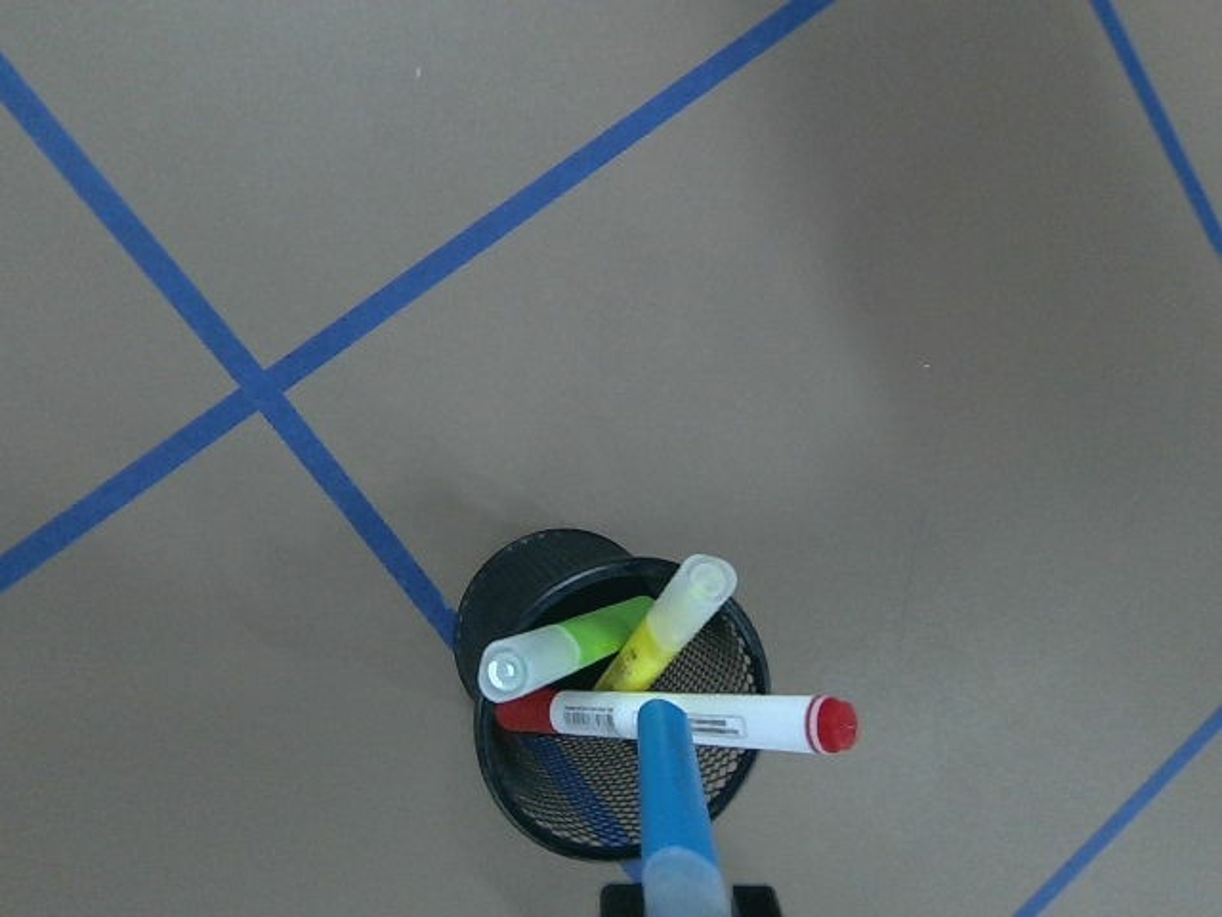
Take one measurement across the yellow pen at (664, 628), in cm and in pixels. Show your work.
True span ≈ 1.4 cm
Edge pixels: (647, 615), (684, 643)
Span in the image = √((684 − 647)² + (643 − 615)²) = 46 px
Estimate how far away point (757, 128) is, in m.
0.36
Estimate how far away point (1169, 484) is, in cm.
42.3
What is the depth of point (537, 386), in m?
0.34
